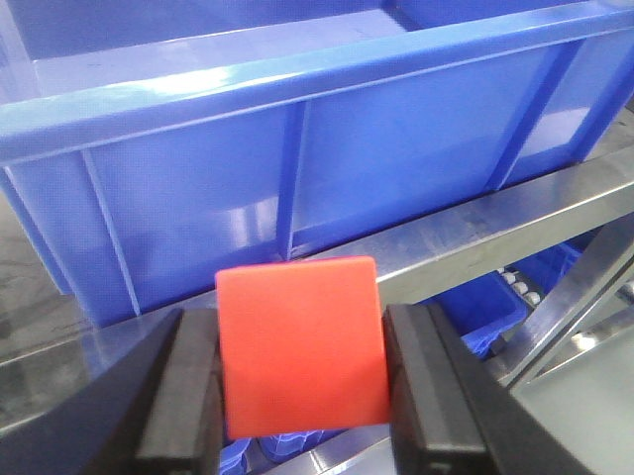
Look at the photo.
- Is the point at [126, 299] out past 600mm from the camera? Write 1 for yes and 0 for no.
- 0
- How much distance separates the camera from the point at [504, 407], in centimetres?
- 7.9cm, roughly.
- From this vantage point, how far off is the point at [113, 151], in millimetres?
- That's 215mm.
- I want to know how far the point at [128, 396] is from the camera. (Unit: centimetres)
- Estimated at 7.7cm.
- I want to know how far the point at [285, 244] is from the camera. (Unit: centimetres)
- About 31.8cm from the camera.
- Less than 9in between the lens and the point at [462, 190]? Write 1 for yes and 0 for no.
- 0
